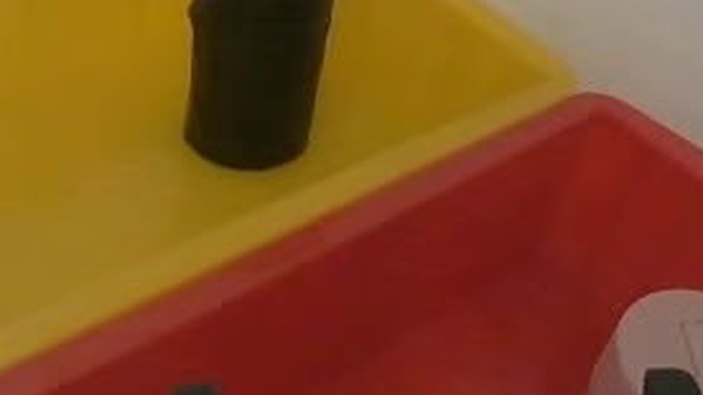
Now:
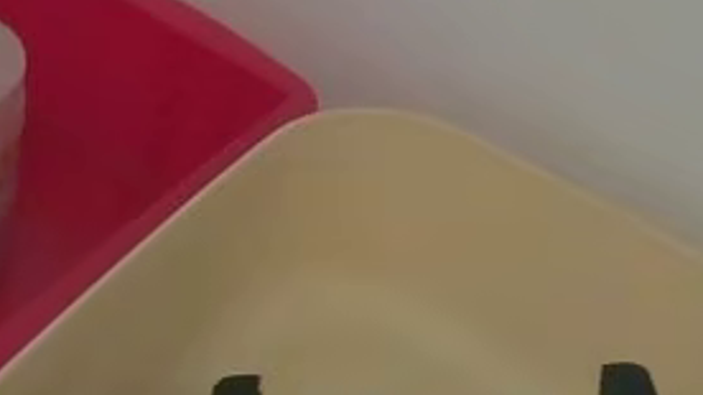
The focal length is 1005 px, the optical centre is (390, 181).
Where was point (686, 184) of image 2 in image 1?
out of view
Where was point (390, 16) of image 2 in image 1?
out of view
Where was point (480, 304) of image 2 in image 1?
out of view
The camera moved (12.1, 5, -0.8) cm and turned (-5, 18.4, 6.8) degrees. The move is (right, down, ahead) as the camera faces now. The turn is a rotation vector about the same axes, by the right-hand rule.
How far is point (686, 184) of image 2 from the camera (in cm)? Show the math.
In image 1: out of view, so can't triangulate
Depth ≈ 36.3 cm
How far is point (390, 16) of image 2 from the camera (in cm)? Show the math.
In image 1: out of view, so can't triangulate
Depth ≈ 38.1 cm
